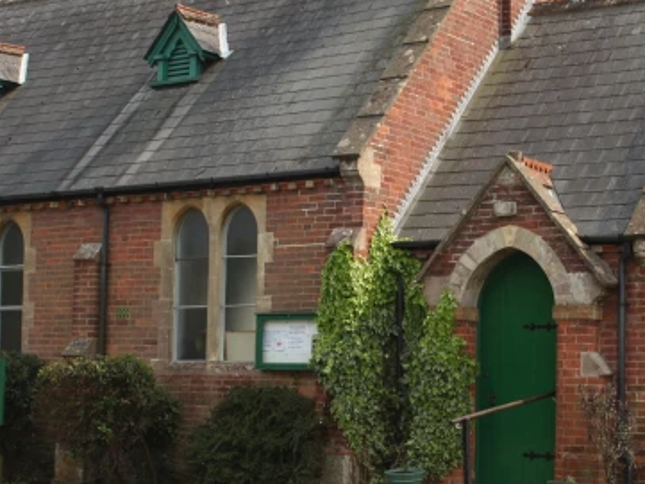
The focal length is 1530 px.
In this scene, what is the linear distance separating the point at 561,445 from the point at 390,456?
2633 mm

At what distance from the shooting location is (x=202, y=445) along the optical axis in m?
20.7

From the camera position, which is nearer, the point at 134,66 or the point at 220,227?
the point at 220,227

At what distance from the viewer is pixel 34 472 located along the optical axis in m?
23.3

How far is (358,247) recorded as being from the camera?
1983cm

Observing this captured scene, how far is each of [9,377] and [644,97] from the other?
33.2 ft

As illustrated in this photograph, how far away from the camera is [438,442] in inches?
760

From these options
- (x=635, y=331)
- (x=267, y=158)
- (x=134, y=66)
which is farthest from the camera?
(x=134, y=66)

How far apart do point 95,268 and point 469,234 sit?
6393 millimetres

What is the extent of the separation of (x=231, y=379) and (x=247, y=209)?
2.39 meters

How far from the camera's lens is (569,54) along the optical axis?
22.3 metres

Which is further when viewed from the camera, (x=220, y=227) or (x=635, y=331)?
(x=220, y=227)

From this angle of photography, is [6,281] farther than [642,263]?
Yes

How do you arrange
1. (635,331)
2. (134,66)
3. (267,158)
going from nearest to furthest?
(635,331)
(267,158)
(134,66)

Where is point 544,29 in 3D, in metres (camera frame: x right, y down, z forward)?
(3.39, -3.26, 23.29)

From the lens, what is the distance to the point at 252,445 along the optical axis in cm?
2018

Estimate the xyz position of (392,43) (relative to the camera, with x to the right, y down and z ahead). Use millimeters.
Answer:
(1018, -2897, 22306)

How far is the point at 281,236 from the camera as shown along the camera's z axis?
20.9m

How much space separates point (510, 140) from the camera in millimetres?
21076

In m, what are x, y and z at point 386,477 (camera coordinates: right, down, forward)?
(0.80, 2.95, 19.11)

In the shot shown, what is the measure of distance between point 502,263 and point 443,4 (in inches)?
183

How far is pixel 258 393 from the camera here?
20.5 meters

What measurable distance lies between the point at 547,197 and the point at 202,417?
6244mm
